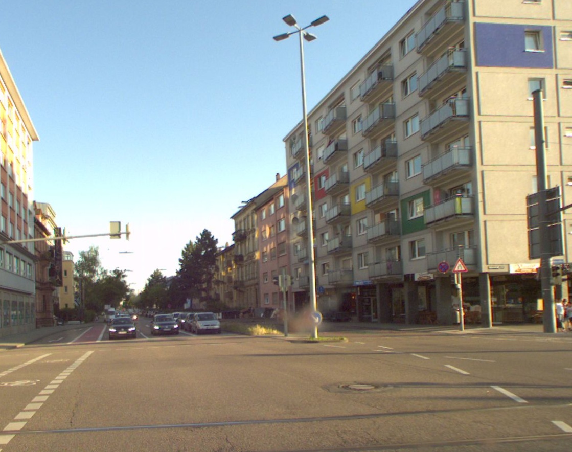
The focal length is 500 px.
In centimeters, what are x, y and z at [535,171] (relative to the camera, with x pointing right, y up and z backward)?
(1153, 237, -2767)

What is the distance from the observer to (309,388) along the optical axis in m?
8.21

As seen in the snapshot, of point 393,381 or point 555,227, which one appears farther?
point 555,227

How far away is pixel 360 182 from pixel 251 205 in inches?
1219

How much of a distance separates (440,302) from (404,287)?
3713 mm

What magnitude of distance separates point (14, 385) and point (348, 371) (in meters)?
6.58

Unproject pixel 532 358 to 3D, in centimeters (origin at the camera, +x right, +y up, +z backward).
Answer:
(528, -297, -1210)

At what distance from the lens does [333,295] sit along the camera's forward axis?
47991 mm

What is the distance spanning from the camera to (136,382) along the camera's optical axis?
28.6 feet

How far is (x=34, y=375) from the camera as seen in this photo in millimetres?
9806

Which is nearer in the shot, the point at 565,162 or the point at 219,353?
the point at 219,353

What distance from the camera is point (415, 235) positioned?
1429 inches

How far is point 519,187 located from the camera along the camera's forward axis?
1266 inches

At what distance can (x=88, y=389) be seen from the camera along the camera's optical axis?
799cm

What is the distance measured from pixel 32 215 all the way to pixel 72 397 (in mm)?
58536

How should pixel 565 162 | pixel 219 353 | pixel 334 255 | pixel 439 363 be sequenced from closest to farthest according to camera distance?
pixel 439 363 → pixel 219 353 → pixel 565 162 → pixel 334 255

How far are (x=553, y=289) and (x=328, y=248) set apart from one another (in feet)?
61.4

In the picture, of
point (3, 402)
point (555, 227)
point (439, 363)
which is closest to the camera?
point (3, 402)

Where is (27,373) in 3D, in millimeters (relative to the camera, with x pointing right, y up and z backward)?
(-5973, -3301, -10206)

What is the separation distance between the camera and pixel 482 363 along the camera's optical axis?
11266 mm

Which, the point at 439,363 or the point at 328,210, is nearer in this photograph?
the point at 439,363

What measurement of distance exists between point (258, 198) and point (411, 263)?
1548 inches

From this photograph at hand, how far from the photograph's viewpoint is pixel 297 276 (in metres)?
54.4
